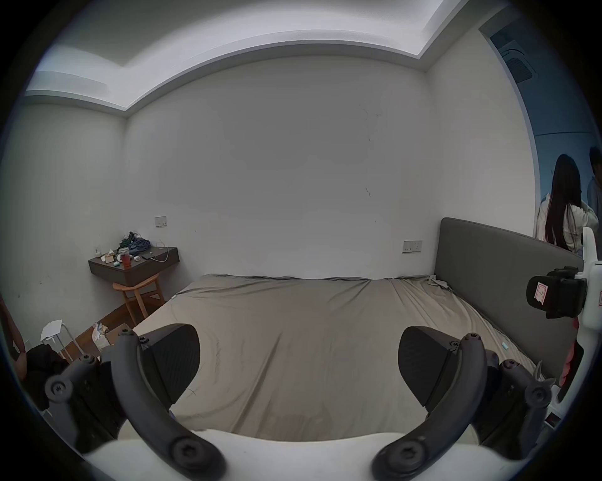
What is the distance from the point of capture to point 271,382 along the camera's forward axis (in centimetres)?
48.3

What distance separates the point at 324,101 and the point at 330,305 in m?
1.387

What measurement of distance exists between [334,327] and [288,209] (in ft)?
2.676

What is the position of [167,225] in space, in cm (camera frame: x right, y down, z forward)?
(-122.2, -14.3, 133.4)

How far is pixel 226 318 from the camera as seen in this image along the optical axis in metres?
0.833

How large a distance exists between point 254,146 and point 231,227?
0.626 metres

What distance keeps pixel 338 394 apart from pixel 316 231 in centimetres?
99.7

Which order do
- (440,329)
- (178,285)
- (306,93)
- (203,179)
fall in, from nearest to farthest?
(440,329), (306,93), (203,179), (178,285)

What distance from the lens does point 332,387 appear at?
1.512 ft

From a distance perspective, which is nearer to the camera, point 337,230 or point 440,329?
point 440,329

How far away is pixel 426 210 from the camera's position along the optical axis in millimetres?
1150

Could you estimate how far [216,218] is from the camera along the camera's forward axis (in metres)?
1.283

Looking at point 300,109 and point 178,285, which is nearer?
point 300,109

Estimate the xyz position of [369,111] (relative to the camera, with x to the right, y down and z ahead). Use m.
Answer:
(0.499, -0.947, 1.019)

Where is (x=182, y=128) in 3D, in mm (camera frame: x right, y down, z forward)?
(-1028, -979, 1123)

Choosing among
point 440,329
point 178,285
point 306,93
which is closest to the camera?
point 440,329

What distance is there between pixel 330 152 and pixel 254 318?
1.137 metres

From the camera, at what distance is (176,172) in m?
1.217

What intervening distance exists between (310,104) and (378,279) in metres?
1.409

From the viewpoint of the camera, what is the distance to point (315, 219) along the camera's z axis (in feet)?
4.046

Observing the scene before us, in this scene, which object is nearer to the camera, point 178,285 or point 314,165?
point 314,165

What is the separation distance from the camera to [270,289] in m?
1.176

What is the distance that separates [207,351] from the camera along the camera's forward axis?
591 mm
